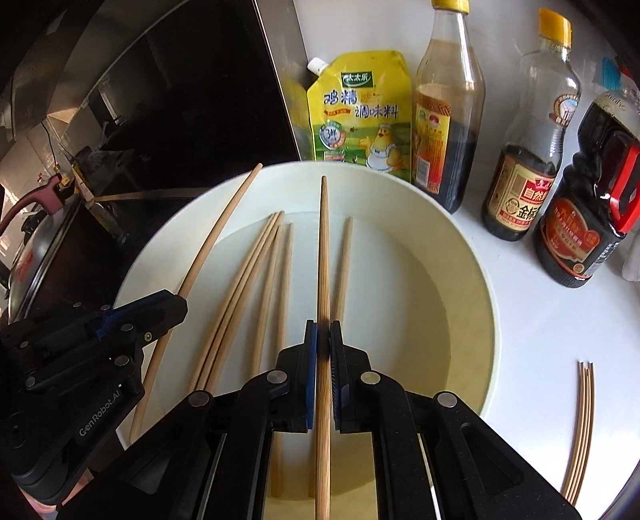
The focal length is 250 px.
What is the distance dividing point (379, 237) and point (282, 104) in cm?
16.7

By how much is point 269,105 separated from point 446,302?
9.91 inches

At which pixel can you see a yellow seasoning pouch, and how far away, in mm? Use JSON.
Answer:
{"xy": [360, 112], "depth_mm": 243}

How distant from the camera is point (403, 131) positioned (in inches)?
9.38

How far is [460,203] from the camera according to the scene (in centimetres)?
24.9

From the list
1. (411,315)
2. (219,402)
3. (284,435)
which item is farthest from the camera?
(411,315)

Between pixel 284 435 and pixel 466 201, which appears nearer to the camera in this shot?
pixel 284 435

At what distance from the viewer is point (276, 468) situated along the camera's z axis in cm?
12.7

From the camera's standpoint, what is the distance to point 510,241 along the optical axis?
0.729 feet

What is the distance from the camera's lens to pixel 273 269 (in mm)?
217

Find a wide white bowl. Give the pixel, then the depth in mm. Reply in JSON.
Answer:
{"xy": [472, 276], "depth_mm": 134}

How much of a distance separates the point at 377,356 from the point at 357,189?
141 millimetres

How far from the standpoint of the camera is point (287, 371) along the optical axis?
0.08 m

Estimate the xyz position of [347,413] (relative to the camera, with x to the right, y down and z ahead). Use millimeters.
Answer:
(8, 44, 67)

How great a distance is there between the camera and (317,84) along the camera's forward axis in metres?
0.23

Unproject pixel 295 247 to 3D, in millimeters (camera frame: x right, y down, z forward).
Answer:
(-24, -24, 231)

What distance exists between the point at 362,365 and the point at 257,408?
0.04m

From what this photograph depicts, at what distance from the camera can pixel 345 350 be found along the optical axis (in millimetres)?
100

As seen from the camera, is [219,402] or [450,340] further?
[450,340]
